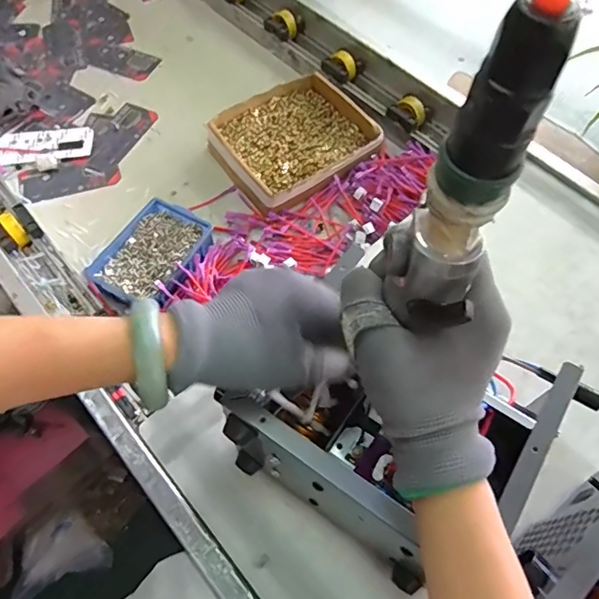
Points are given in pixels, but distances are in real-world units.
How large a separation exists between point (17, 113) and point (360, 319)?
79.0 centimetres

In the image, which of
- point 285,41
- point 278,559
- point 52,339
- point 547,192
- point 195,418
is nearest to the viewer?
point 52,339

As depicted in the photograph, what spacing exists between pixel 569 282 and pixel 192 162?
0.554m

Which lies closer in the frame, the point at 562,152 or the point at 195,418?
the point at 195,418

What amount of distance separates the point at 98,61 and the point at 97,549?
1008mm

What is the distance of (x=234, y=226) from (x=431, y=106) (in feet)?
1.159

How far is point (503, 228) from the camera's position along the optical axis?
23.01 inches

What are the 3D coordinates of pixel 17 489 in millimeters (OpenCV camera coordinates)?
(-474, 319, 814)

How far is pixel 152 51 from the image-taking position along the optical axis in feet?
2.896

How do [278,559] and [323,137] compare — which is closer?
[278,559]

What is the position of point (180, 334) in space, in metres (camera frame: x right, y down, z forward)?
(-0.073, 0.021, 0.296)

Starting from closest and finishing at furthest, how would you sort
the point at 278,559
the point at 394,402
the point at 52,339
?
1. the point at 394,402
2. the point at 52,339
3. the point at 278,559

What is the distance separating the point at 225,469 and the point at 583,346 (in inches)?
15.85

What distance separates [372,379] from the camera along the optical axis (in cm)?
24.4

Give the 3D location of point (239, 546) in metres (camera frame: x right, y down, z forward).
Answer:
(-0.054, 0.223, 0.439)

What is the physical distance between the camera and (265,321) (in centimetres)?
30.3

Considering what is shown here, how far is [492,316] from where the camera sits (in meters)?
0.236

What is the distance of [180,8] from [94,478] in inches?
38.99

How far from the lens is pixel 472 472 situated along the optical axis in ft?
0.787

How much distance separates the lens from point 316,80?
0.774m

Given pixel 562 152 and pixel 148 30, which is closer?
pixel 562 152

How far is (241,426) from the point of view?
1.170ft

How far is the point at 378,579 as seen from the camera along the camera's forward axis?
41.8cm
